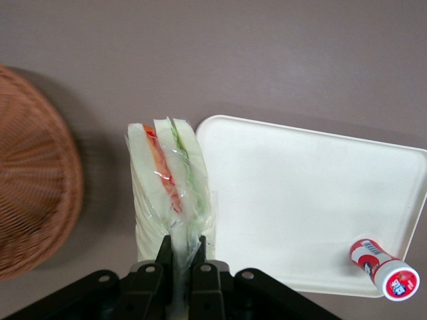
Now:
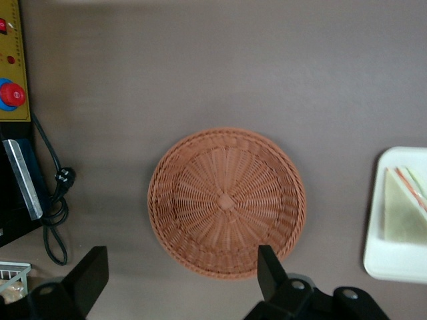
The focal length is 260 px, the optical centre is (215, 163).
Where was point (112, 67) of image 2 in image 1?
out of view
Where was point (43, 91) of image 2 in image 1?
out of view
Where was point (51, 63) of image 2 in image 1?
out of view
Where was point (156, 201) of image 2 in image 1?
out of view
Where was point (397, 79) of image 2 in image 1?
[226, 23]
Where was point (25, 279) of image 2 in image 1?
out of view
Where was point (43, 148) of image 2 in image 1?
out of view
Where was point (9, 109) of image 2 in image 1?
out of view
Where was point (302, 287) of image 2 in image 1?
on the gripper
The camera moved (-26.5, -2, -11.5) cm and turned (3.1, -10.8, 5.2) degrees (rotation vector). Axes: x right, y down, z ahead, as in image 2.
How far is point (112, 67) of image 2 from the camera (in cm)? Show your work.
Match in image 1: out of view, so can't triangulate
Depth by eye ≈ 51.0 cm
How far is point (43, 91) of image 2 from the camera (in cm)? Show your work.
Match in image 1: out of view, so can't triangulate
Depth by eye ≈ 53.1 cm
